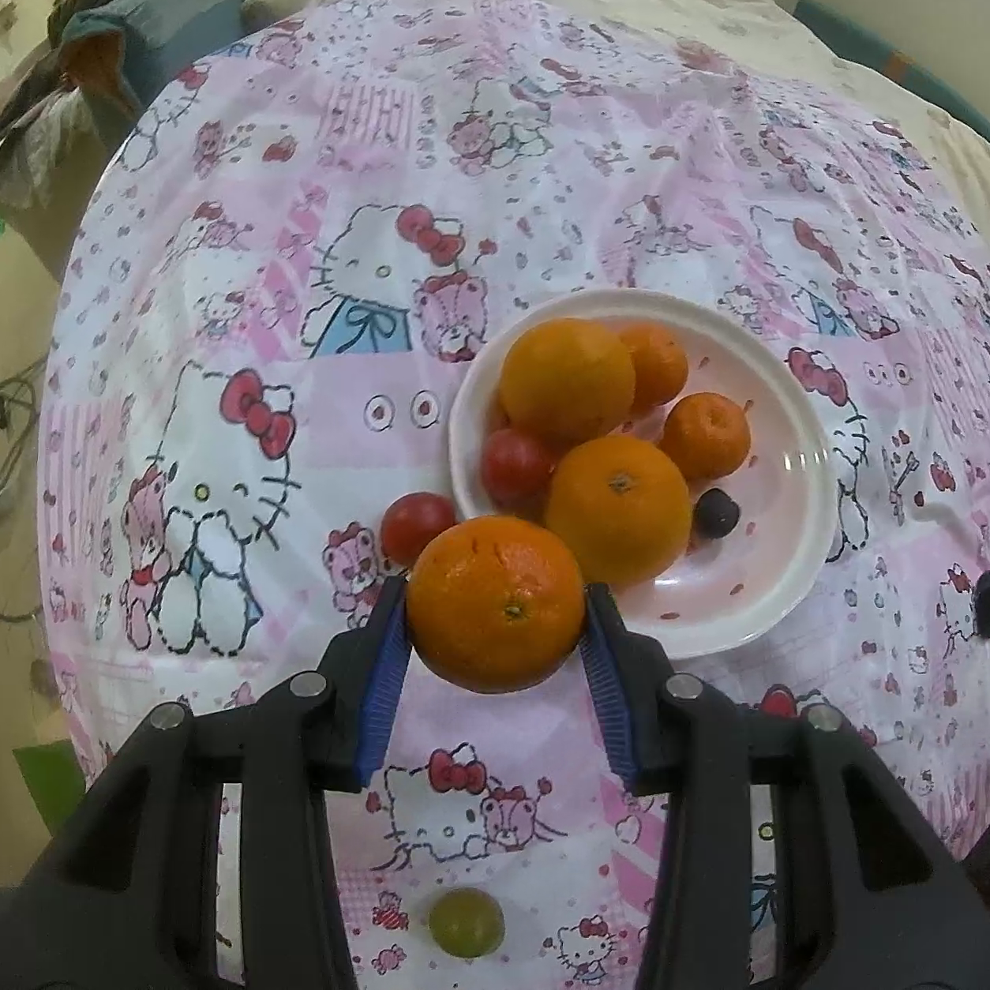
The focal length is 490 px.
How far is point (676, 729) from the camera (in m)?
0.069
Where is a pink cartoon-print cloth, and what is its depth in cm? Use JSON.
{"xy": [350, 294], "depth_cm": 25.0}
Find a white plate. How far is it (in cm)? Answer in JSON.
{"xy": [803, 468], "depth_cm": 22.2}
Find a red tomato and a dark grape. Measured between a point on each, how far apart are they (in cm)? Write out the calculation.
Red tomato: at (515, 463), depth ≈ 19.8 cm
Dark grape: at (715, 511), depth ≈ 21.2 cm
Gap in the image plane ≈ 9.8 cm
Depth gap = 21.2 - 19.8 = 1.4 cm
Total distance = sqrt(gap in the image plane^2 + depth gap^2) = sqrt(9.8^2 + 1.4^2) = 9.9 cm
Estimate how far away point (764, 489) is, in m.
0.232
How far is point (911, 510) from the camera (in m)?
0.236
